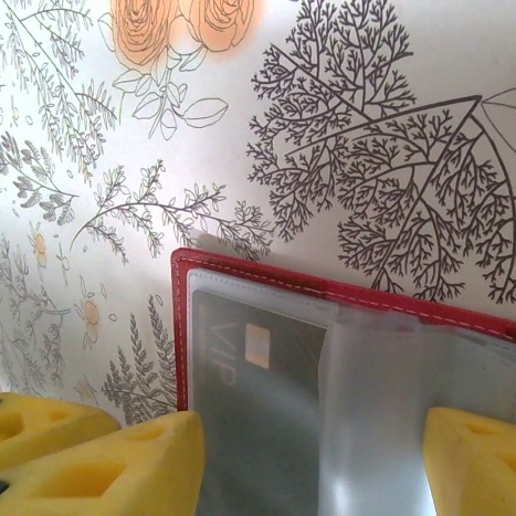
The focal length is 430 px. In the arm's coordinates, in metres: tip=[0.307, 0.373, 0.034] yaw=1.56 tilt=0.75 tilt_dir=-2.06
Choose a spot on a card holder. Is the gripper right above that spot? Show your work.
Card holder: at (396, 301)
Where the gripper would land: (332, 418)
Error right in the image ≈ 0.010 m
Error up in the image ≈ 0.026 m
Image right, in the arm's axes = (cos(yaw), sin(yaw)) = (cos(1.56), sin(1.56)) = (0.011, 1.000)
Image up, in the arm's axes = (-sin(yaw), cos(yaw)) = (-1.000, 0.011)
Move = error right * image right + error up * image up = 0.010 * (0.011, 1.000) + 0.026 * (-1.000, 0.011) = (-0.026, 0.010) m
New position = tip + move = (0.307, 0.373) + (-0.026, 0.010) = (0.281, 0.383) m
Length of the move = sqrt((-0.026)^2 + 0.010^2) = 0.028 m
Lined up (within 0.02 m)? 0.028 >= 0.02, so no
